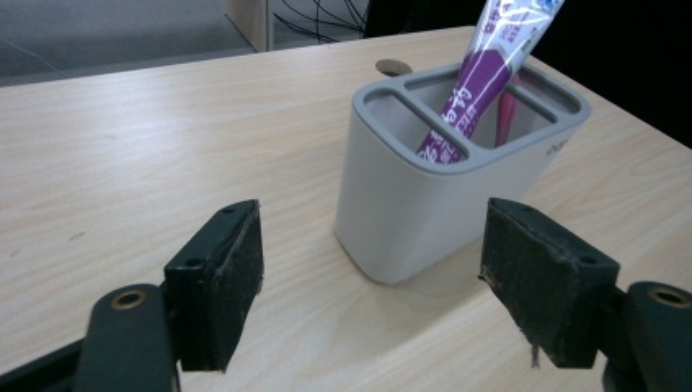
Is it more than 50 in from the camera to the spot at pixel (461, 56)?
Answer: no
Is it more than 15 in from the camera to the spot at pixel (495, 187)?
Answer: no
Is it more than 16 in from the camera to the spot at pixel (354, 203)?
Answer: no
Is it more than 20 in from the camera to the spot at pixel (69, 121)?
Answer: no
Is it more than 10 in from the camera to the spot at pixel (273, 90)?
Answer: yes
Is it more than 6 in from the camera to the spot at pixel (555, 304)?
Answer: no
